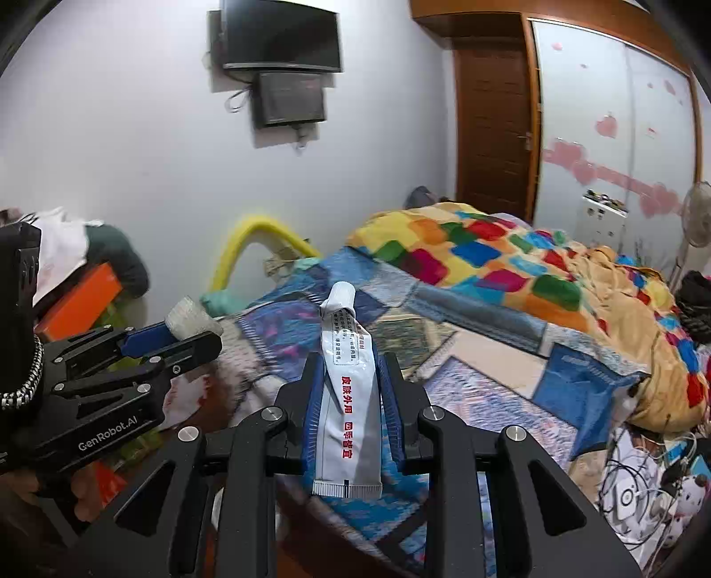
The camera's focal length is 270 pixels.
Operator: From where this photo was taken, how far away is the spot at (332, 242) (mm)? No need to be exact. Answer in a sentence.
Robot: The spot at (332, 242) sits about 1715 millimeters away.
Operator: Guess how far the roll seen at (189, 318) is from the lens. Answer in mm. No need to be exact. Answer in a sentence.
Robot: Its depth is about 147 millimeters.
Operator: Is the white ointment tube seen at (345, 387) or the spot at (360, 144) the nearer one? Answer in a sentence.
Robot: The white ointment tube seen at (345, 387) is closest.
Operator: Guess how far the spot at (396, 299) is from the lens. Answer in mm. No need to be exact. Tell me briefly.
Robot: 780 millimeters.
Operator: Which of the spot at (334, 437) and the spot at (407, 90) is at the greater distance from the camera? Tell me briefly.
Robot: Probably the spot at (407, 90).
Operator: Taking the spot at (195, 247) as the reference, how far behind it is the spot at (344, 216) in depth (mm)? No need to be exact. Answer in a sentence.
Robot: The spot at (344, 216) is farther by 645 millimeters.
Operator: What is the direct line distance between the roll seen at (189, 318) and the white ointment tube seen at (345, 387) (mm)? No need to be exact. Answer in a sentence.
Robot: They're about 103 millimeters apart.
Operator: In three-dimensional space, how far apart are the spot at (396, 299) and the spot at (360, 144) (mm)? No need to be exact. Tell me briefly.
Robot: Somewhere around 1270 millimeters.
